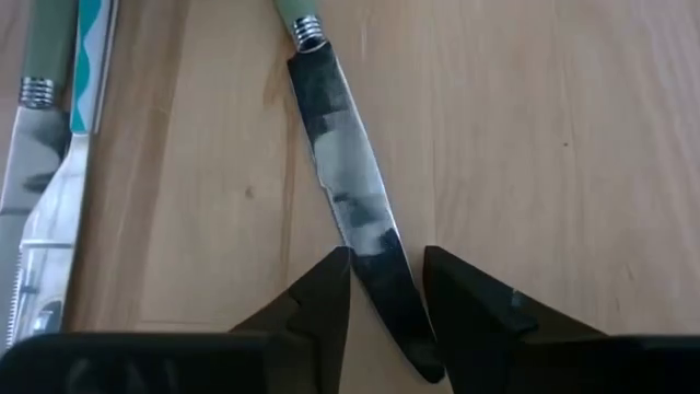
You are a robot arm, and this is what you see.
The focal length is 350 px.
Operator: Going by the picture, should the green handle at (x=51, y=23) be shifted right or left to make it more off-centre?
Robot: left
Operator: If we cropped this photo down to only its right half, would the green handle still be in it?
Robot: no
